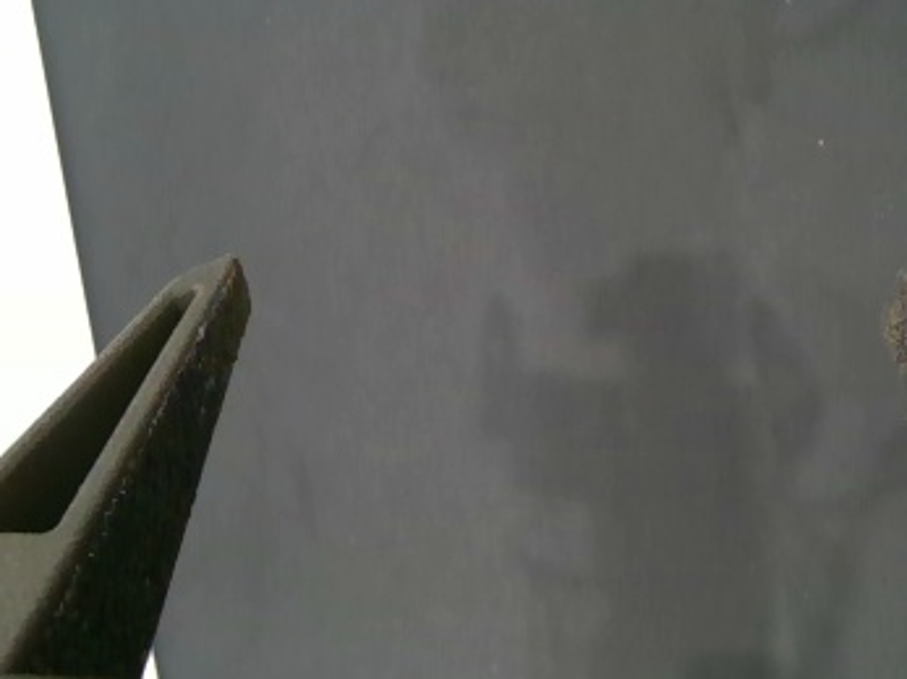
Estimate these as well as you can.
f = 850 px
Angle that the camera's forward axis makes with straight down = 16°
